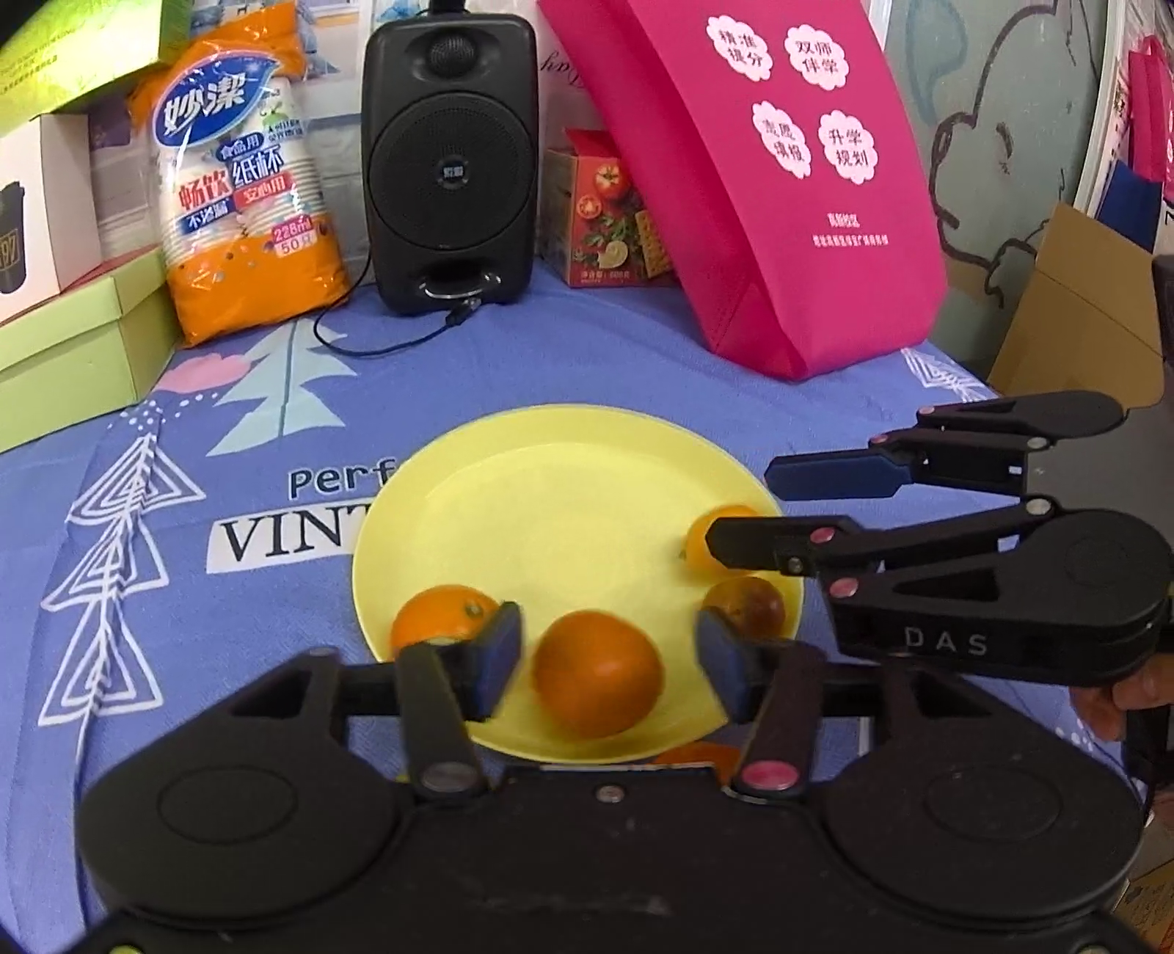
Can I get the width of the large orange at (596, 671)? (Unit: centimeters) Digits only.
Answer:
4.0
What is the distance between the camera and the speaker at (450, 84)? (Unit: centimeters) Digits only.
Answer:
28.5
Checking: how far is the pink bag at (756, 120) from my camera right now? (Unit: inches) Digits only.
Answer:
13.4
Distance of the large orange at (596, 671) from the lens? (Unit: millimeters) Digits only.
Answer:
155
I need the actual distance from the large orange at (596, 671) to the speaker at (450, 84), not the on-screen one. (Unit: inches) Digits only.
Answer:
14.3
